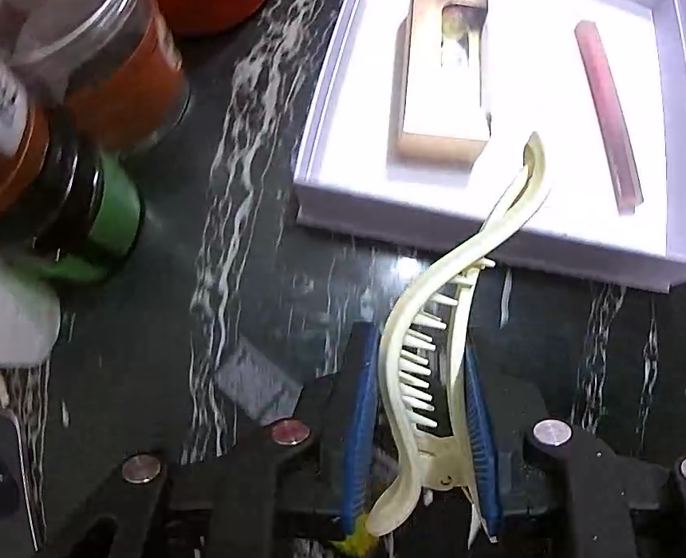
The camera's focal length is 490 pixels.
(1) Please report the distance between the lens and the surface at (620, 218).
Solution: It's 253 millimeters away.
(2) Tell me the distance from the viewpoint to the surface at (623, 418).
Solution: 239 millimeters.
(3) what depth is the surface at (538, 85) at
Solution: 265 millimeters from the camera.
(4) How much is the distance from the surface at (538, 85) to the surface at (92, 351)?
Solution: Roughly 305 millimeters in a straight line.
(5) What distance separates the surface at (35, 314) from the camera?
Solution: Roughly 223 millimeters.
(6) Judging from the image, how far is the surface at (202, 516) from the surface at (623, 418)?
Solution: It comes to 248 millimeters.
